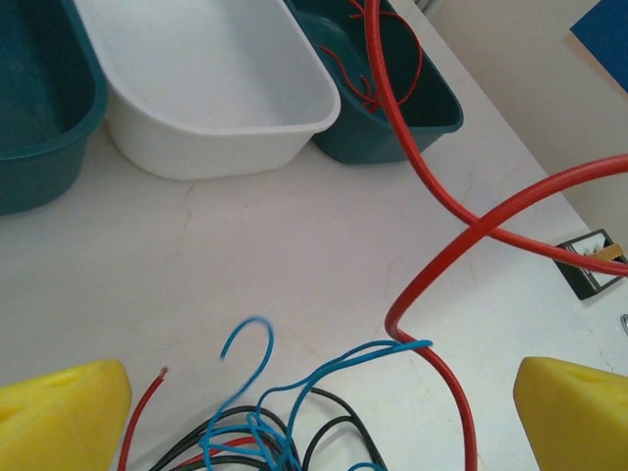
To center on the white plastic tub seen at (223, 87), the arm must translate left.
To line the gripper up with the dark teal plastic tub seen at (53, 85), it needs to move 16.8 centimeters left.
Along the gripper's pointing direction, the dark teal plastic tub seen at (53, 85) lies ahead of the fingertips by 18.8 centimeters.
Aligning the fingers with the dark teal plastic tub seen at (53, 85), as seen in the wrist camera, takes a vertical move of 5.2 centimeters up.
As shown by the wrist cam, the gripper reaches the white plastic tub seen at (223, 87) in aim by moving up.
